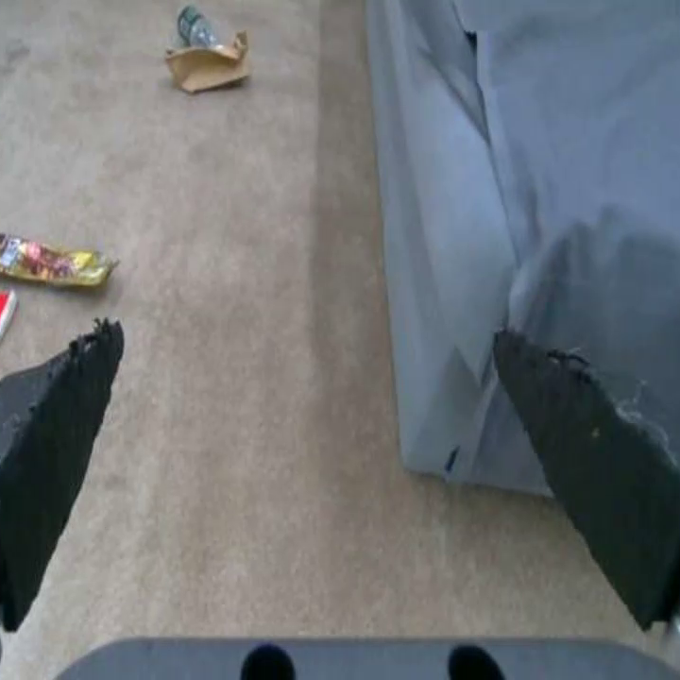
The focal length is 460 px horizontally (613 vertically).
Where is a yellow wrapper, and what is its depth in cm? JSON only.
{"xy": [13, 256], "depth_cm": 64.6}
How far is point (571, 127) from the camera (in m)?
0.319
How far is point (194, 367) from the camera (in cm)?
58.8
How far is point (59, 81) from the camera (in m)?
0.946
